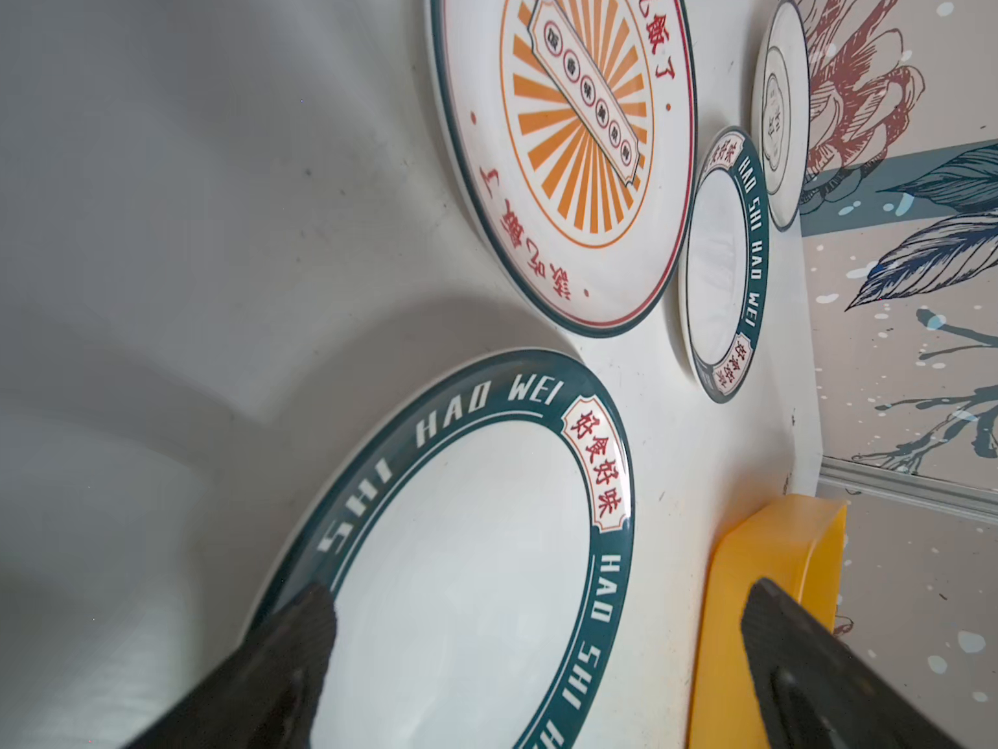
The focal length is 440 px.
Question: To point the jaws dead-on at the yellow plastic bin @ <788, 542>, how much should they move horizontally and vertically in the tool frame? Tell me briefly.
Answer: The gripper should go 20.8 cm right and 20.7 cm down.

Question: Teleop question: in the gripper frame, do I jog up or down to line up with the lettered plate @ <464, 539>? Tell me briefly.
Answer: Move the gripper down.

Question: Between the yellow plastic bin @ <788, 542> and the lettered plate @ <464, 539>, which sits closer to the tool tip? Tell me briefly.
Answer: closer: the lettered plate

